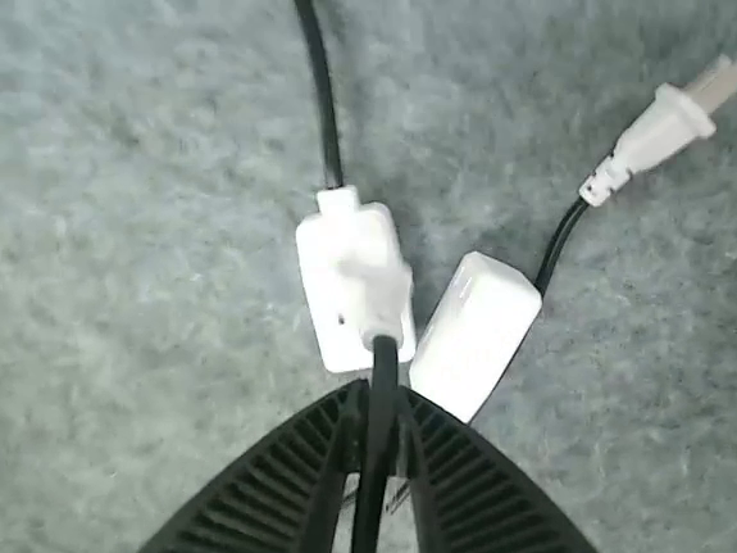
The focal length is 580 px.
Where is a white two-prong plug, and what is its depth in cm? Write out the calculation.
Location: (356, 281)
Edge pixels: (304, 286), (408, 268)
Apparent size = sqrt((408 - 304)^2 + (286 - 268)^2) = 106 px
Real size: about 3.3 cm
Distance = focal length * real size / apparent size = 580 * 3.3 / 106 = 18.1 cm
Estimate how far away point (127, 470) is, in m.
0.224
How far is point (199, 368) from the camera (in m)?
0.212
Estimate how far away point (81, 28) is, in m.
0.187
